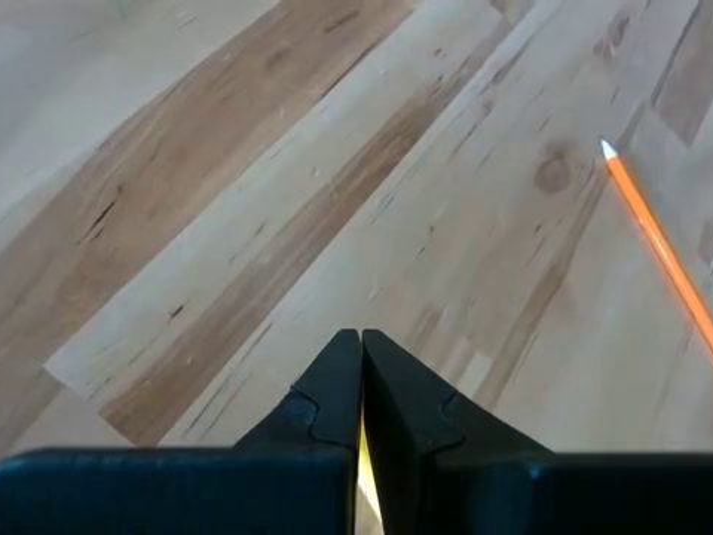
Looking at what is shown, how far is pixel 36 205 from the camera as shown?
15.2 centimetres

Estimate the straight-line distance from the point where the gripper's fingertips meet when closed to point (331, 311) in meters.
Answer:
0.08

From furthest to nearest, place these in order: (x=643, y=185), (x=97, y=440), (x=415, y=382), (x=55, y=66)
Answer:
(x=643, y=185) → (x=55, y=66) → (x=97, y=440) → (x=415, y=382)

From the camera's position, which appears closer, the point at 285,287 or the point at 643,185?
the point at 285,287

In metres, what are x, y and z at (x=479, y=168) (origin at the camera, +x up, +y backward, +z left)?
(0.048, -0.238, -0.059)

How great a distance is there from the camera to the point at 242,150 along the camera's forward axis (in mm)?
188

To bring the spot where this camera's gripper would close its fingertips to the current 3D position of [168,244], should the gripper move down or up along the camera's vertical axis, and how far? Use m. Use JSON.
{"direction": "up", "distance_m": 0.028}

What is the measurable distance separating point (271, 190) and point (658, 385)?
0.22 metres

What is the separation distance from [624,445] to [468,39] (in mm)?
215

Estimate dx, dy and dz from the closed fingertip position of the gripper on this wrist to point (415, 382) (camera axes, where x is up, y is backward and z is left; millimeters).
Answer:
(2, 32, -7)

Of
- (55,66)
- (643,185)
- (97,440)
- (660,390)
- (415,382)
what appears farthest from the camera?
(643,185)

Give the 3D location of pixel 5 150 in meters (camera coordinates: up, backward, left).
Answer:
(0.039, -0.152, 0.118)

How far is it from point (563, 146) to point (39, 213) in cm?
25.0

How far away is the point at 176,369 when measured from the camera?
6.22 inches

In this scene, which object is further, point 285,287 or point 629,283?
point 629,283

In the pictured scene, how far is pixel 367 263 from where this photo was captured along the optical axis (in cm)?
19.9

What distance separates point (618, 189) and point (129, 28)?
25.7cm

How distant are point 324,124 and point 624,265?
176 millimetres

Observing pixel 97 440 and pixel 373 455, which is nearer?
pixel 373 455

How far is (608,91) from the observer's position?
0.30 m

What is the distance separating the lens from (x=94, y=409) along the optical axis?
0.14 m

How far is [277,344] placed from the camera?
0.17 metres

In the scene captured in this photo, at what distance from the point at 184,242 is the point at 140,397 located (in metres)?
0.06

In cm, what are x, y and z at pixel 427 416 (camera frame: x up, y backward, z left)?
(-2.1, -6.7, -1.0)

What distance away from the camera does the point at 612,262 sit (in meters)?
0.26

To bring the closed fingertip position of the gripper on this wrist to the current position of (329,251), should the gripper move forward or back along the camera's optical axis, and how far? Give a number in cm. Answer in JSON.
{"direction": "forward", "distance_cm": 8.3}

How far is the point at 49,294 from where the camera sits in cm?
14.7
